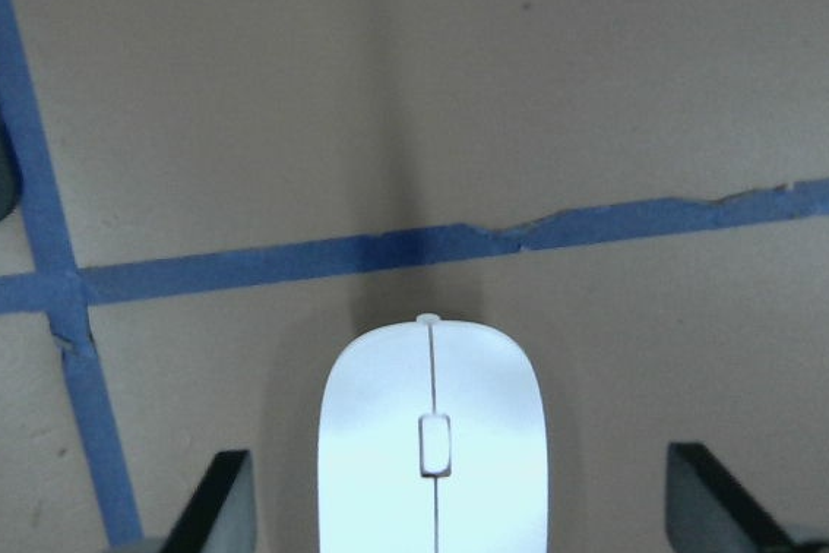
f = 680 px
the white mouse near (x=433, y=449) camera depth: 16 cm
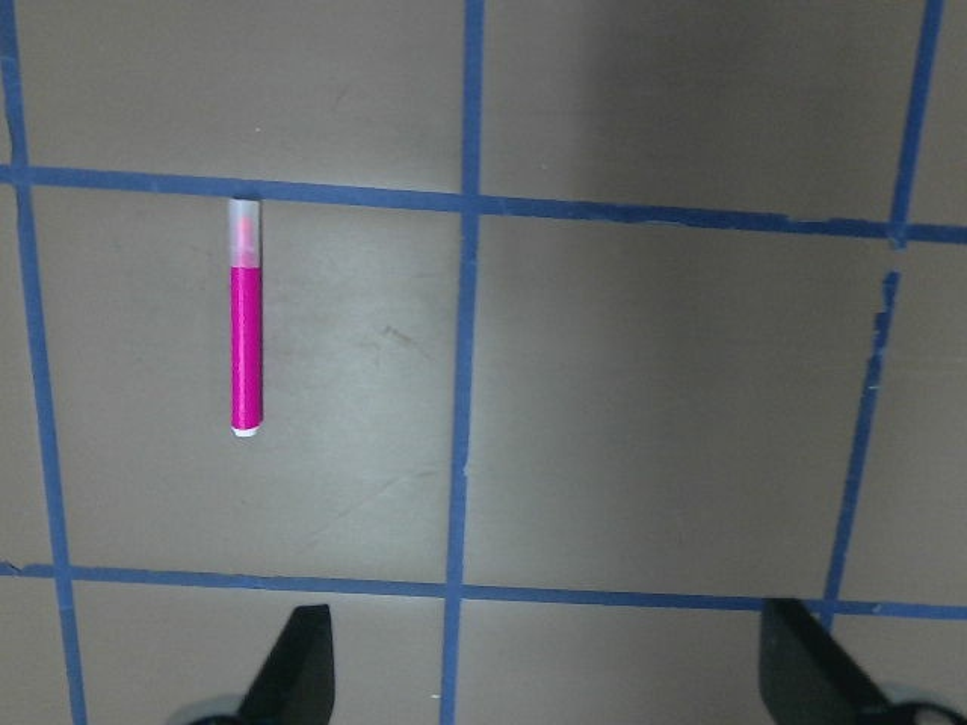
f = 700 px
the magenta pen camera depth: 40 cm
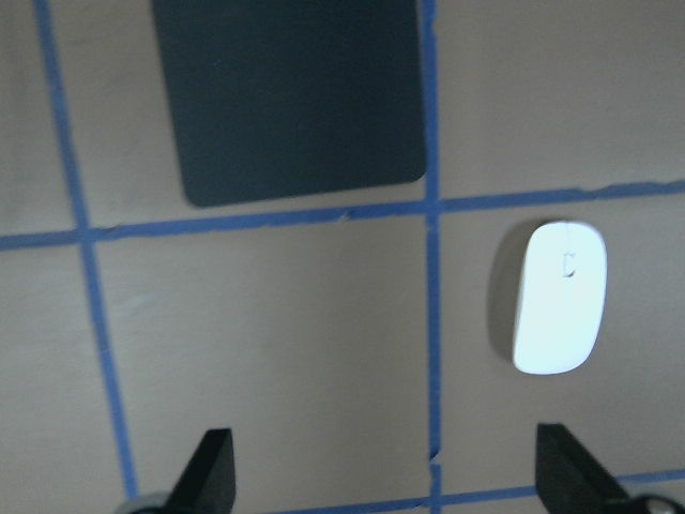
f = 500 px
the white mouse near (x=559, y=297) camera depth: 36 cm
